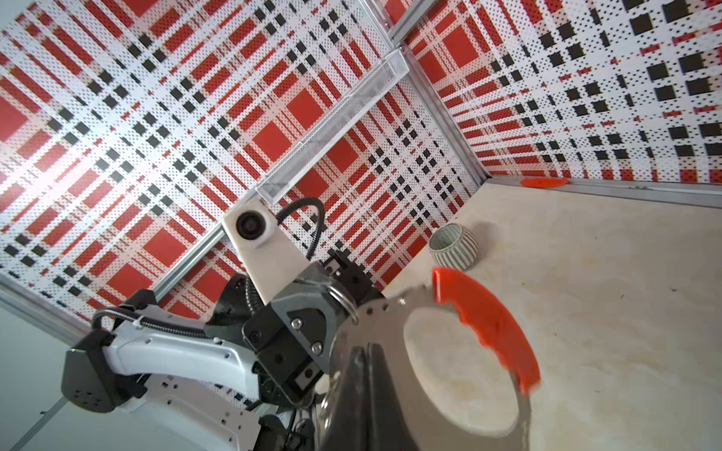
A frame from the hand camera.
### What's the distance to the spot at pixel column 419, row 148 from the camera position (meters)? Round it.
Approx. 0.76 m.

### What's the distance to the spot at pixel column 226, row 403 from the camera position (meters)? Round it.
Approx. 0.42 m.

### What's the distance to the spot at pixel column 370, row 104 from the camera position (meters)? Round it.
Approx. 0.62 m.

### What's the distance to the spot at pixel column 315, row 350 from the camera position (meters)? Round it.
Approx. 0.18 m.

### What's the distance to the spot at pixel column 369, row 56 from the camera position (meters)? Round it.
Approx. 0.67 m.

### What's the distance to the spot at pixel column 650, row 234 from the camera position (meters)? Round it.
Approx. 0.37 m.

